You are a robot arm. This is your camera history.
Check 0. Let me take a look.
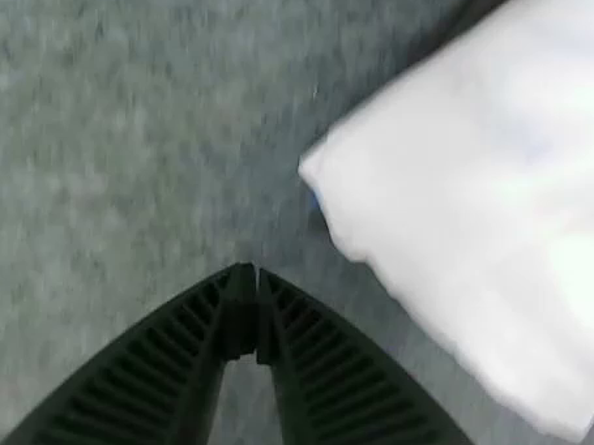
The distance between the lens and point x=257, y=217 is 10.8 in.
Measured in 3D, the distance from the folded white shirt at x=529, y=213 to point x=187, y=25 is 6.5 in.
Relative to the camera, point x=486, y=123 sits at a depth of 8.7 in.
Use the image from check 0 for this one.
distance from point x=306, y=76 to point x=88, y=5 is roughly 4.0 in
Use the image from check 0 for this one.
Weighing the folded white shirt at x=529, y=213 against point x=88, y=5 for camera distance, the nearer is the folded white shirt at x=529, y=213.
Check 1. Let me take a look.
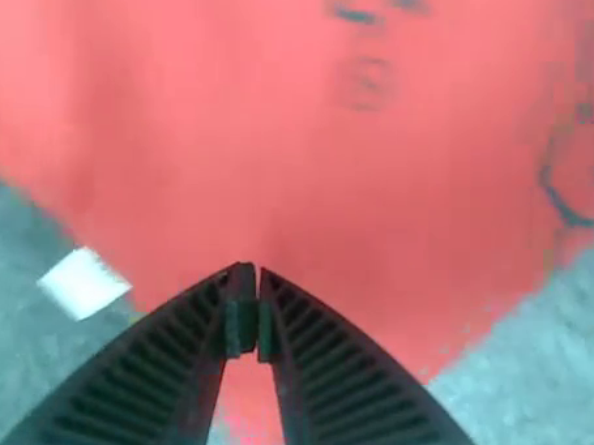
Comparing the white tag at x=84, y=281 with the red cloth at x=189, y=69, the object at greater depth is the white tag.
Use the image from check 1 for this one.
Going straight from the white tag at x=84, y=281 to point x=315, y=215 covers 2.7 in.
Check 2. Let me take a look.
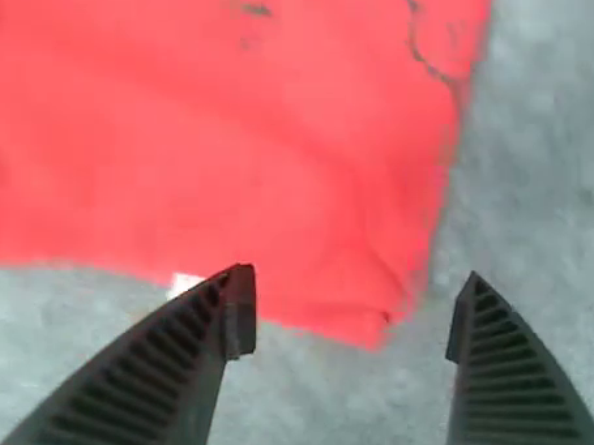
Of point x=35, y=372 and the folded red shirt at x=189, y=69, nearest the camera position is the folded red shirt at x=189, y=69.
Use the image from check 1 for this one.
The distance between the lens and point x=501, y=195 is 6.1 in.
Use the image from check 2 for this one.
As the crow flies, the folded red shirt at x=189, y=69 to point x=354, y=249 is 3.5 in.
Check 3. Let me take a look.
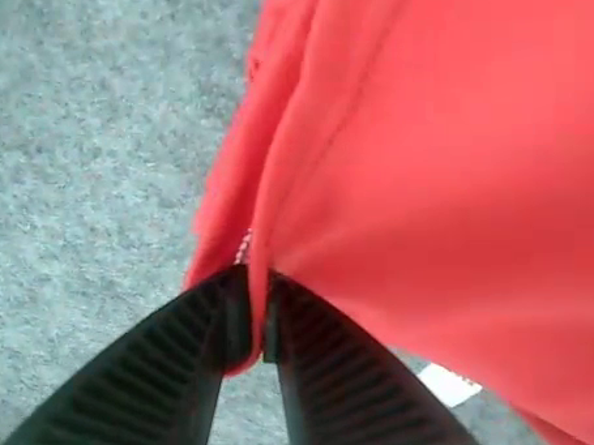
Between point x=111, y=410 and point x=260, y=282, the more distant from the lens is point x=260, y=282.
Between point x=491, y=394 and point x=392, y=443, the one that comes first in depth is point x=392, y=443.
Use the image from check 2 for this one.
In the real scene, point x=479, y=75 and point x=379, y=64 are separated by 1.4 in, point to point.
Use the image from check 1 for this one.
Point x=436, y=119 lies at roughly 5.8 in from the camera.
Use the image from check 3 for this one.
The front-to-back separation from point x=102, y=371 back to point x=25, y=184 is 2.8 in.
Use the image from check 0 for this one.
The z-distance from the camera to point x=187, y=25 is 10.3 in.
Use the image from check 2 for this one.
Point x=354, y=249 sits 8.7 in from the camera.
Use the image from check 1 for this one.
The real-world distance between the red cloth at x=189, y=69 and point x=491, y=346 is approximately 4.5 in.
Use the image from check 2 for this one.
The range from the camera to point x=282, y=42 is 7.8 in.
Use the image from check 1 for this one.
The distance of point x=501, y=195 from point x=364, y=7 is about 2.4 in.
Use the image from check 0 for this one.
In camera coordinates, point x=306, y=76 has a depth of 10.5 in.
